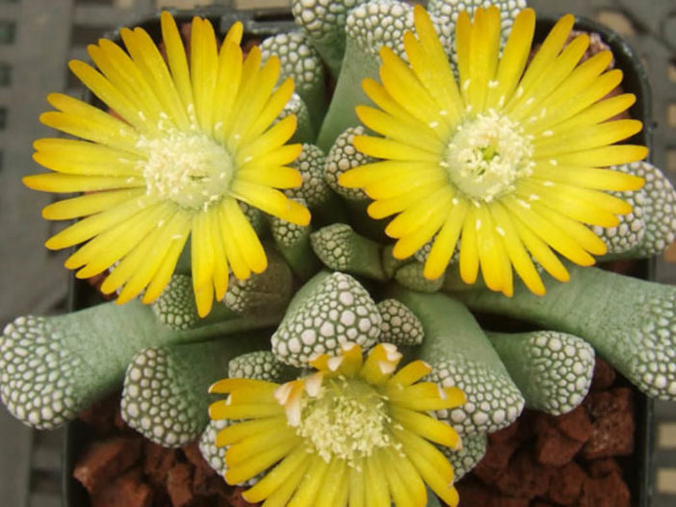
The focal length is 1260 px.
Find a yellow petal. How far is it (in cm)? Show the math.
Pixel: (203, 70)
Edge pixels: (201, 18), (204, 131)
Apparent span = sqrt((204 - 201)^2 + (131 - 18)^2) = 113 px
Real span ≈ 1.1 cm
Distance from the camera = focal length * real span / apparent span = 1260 * 1.1 / 113 = 12.3 cm
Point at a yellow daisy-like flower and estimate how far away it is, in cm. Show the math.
Pixel: (495, 150)
Edge pixels: (359, 110), (637, 188)
Apparent span = sqrt((637 - 359)^2 + (188 - 110)^2) = 289 px
Real span ≈ 3.0 cm
Distance from the camera = focal length * real span / apparent span = 1260 * 3.0 / 289 = 13.1 cm
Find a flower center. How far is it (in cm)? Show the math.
Pixel: (186, 168)
Edge pixels: (137, 145), (229, 183)
Apparent span = sqrt((229 - 137)^2 + (183 - 145)^2) = 100 px
Real span ≈ 1.0 cm
Distance from the camera = focal length * real span / apparent span = 1260 * 1.0 / 100 = 12.6 cm
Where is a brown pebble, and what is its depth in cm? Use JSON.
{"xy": [106, 461], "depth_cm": 15.9}
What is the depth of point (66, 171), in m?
0.13
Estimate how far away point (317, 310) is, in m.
0.12
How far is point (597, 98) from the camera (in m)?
0.13
